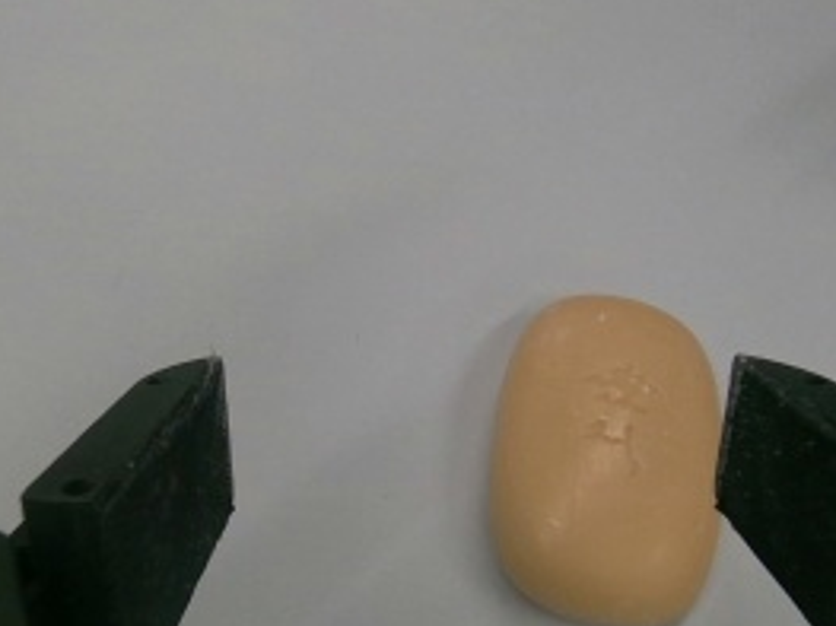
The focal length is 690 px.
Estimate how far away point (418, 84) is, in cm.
28.0
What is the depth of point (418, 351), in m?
0.208
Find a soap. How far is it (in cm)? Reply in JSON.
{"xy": [608, 455], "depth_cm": 16.3}
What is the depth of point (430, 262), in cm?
22.8
